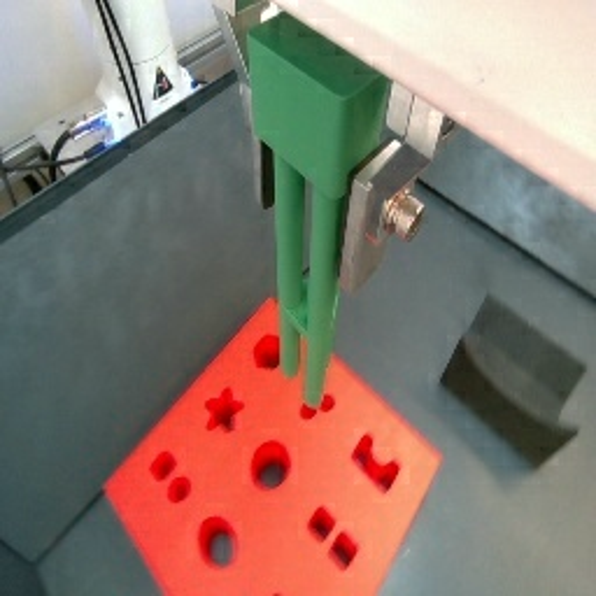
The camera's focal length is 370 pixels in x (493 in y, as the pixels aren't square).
The z-distance from the camera to point (450, 84) is 6.8 cm.
The distance from the camera to point (364, 499) is 33.4 cm.
Point (236, 387) and point (580, 378) are 38.7 cm apart.
The camera sees point (38, 273) at a depth of 35.3 cm.
Point (236, 387) appears at a camera distance of 38.9 cm.
Measured from the camera, point (580, 378) is 40.9 cm away.
Between point (38, 273) and point (166, 180), the distance is 14.8 cm.
The 3D distance between point (373, 317) and point (450, 84) comes to 43.0 cm.
